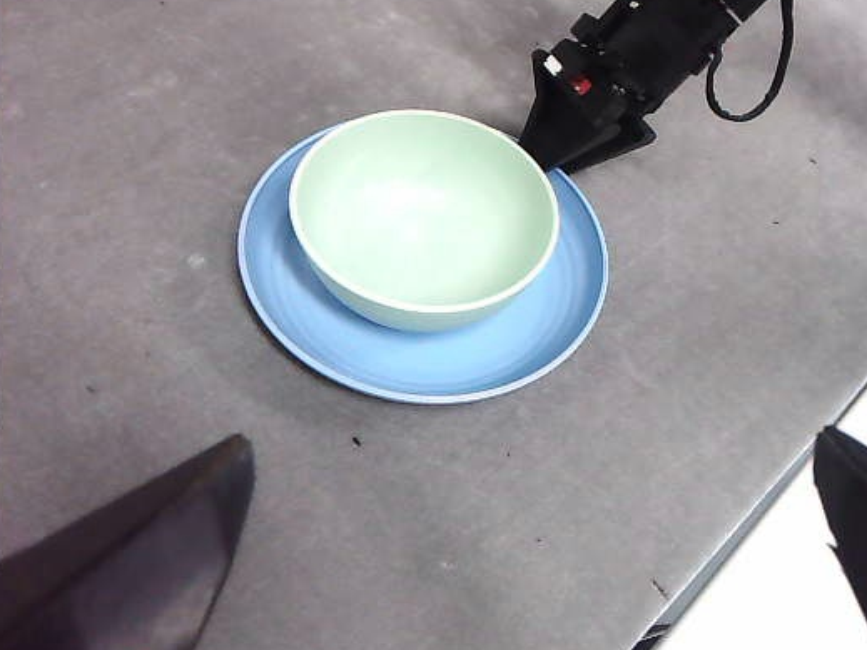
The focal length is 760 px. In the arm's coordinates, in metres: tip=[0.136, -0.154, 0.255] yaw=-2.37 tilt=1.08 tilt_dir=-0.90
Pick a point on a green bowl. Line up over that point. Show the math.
Green bowl: at (425, 211)
Where the gripper would land: below the image
Gap right in the image ≈ -0.031 m
Gap up in the image ≈ 0.262 m
Image right, in the arm's axes = (cos(yaw), sin(yaw)) = (cos(-2.37), sin(-2.37)) = (-0.717, -0.697)
Image up, in the arm's axes = (-sin(yaw), cos(yaw)) = (0.697, -0.717)
Move = gap right * image right + gap up * image up = -0.031 * (-0.717, -0.697) + 0.262 * (0.697, -0.717) = (0.205, -0.166) m
Target = tip + move = (0.136, -0.154) + (0.205, -0.166) = (0.341, -0.320) m
Length of the move = sqrt(0.205^2 + (-0.166)^2) = 0.264 m
Lined up before moving (within 0.02 m)? 0.264 >= 0.02, so no
